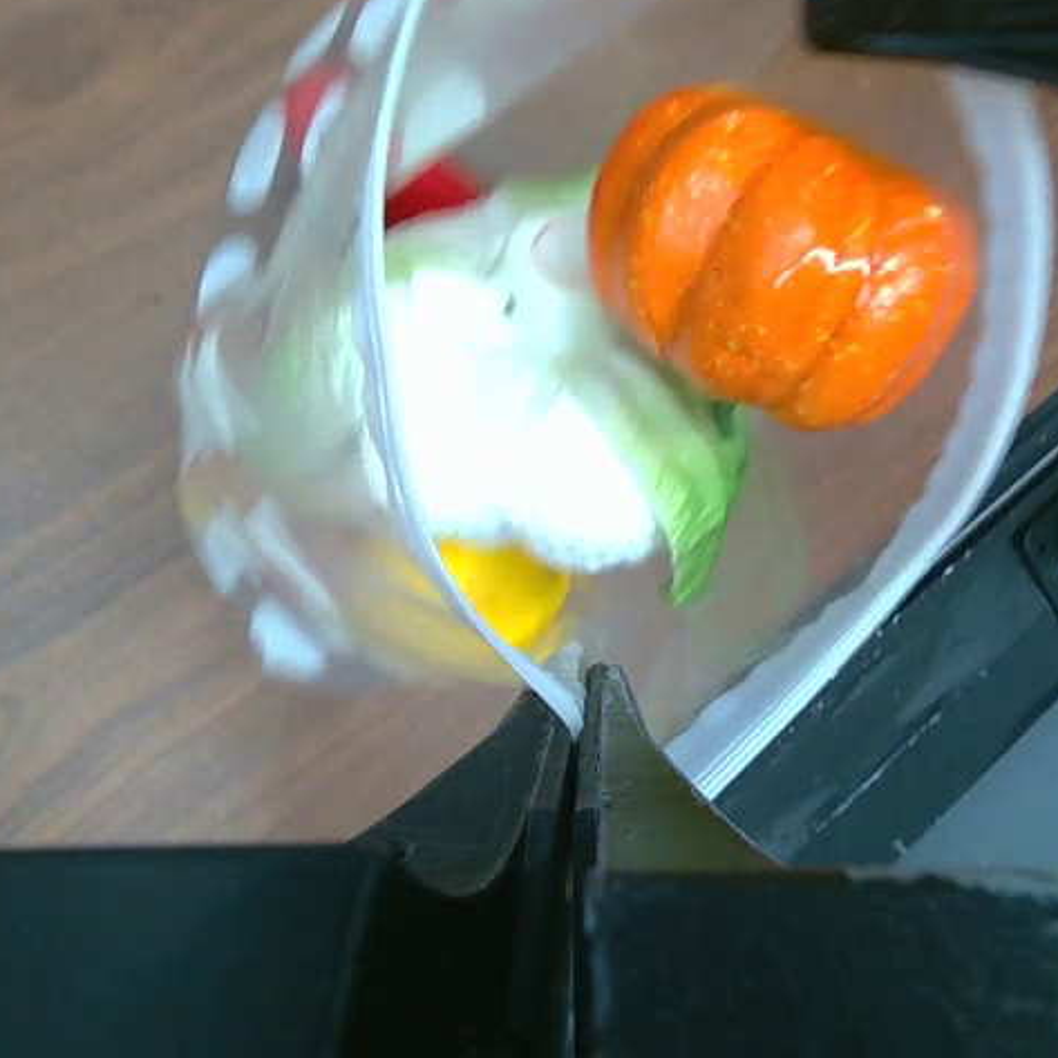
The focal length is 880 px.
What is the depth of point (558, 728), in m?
0.11
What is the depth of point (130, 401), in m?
0.34
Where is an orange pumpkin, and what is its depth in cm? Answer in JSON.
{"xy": [786, 265], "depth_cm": 15.1}
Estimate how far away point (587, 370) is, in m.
0.19
